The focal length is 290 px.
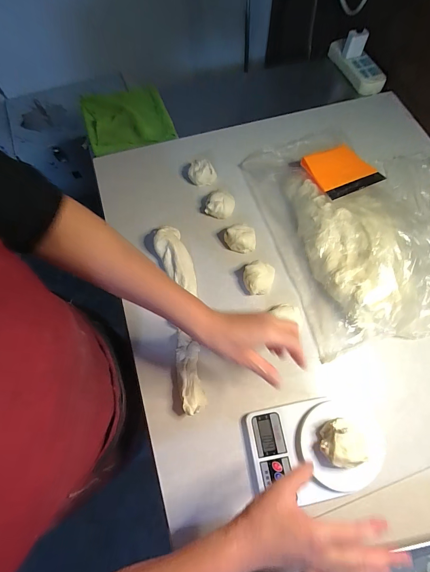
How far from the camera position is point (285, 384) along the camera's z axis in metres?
0.472

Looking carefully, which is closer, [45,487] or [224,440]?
[45,487]

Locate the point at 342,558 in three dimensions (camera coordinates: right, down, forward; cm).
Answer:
(13.2, 28.3, 27.8)

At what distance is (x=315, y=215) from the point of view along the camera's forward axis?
0.555m

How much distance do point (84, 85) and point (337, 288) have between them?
5.012 ft

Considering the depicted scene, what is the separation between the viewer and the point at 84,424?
1.040ft

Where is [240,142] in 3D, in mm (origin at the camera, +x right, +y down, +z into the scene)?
(69, -365, 736)

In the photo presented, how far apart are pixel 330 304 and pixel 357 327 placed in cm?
5.9

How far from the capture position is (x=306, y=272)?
0.549 meters

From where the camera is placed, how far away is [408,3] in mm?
695

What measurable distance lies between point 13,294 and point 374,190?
658mm

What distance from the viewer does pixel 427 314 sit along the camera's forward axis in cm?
50.5

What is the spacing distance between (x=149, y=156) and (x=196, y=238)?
0.876 ft

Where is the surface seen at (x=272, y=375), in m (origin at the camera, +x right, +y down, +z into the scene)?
(0.076, 0.117, 0.362)

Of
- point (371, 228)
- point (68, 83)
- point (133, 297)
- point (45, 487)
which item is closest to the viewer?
point (45, 487)

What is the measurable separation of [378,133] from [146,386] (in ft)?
2.691

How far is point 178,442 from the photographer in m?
0.458

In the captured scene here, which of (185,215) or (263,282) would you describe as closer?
(263,282)

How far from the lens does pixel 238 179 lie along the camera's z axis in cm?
67.1

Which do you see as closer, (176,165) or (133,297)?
(133,297)

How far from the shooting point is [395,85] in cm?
84.1

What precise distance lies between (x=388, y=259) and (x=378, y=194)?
190 mm

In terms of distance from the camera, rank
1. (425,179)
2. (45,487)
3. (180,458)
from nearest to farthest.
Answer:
(45,487)
(180,458)
(425,179)
